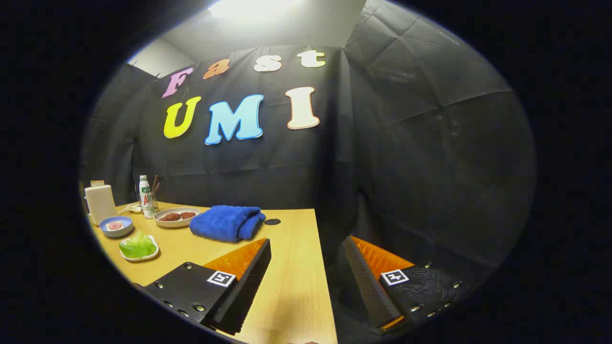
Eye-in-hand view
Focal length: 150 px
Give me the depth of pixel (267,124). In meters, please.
0.588 m
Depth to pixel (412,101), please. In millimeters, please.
400 mm
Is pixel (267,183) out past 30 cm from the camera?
yes
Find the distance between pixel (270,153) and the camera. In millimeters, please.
603 mm
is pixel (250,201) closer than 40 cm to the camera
no
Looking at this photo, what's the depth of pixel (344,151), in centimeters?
61.3 cm
